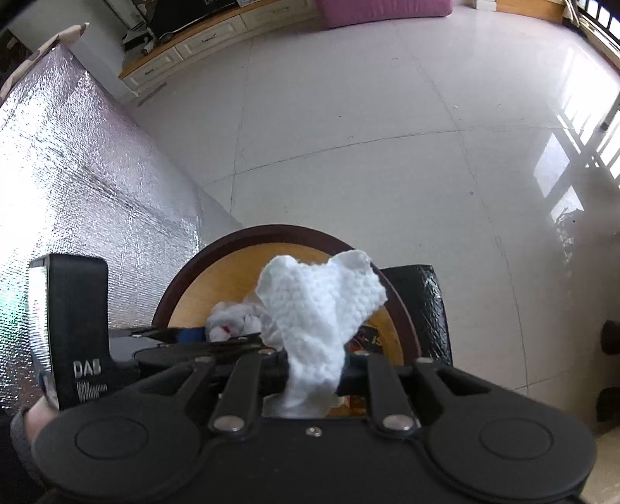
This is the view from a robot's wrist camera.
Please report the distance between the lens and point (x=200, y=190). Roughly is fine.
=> 51cm
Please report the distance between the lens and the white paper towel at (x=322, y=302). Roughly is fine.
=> 10cm
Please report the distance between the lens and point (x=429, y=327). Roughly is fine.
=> 43cm
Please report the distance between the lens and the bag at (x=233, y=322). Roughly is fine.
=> 24cm
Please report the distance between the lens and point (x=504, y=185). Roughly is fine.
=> 69cm
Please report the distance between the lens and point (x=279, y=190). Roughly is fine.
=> 87cm
